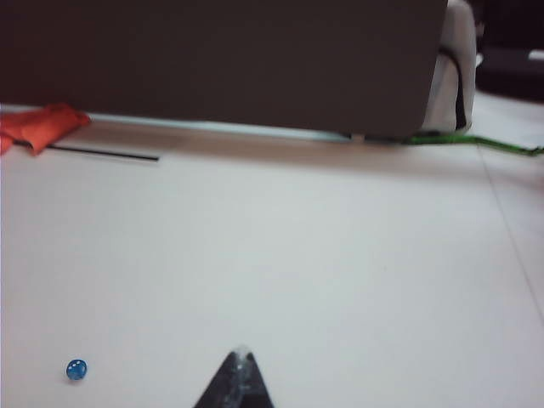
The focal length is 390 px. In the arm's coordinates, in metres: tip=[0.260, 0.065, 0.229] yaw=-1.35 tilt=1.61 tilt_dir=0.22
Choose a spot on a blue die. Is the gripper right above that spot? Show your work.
Blue die: at (76, 370)
Going straight down, the gripper lands: below the image
Gap right in the image: about -0.163 m
Gap up in the image: about 0.142 m
Image right, in the arm's axes = (cos(yaw), sin(yaw)) = (cos(-1.35), sin(-1.35)) = (0.219, -0.976)
Image up, in the arm's axes = (-sin(yaw), cos(yaw)) = (0.976, 0.219)
Move = gap right * image right + gap up * image up = -0.163 * (0.219, -0.976) + 0.142 * (0.976, 0.219) = (0.103, 0.190) m
Target = tip + move = (0.260, 0.065) + (0.103, 0.190) = (0.363, 0.255) m
Length of the move = sqrt(0.103^2 + 0.190^2) = 0.216 m
Lined up (within 0.02 m)? 0.216 >= 0.02, so no
